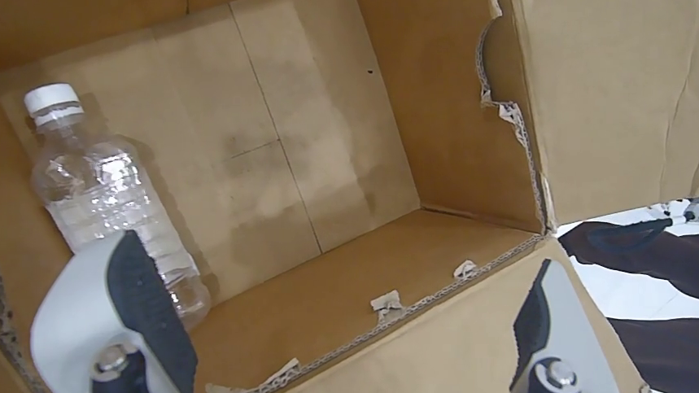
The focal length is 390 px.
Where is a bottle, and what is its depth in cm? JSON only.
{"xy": [93, 185], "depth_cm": 25.4}
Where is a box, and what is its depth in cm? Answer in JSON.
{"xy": [382, 48], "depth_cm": 33.8}
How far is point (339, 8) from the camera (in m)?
0.333
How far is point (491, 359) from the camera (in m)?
0.225
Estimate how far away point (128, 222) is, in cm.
26.6
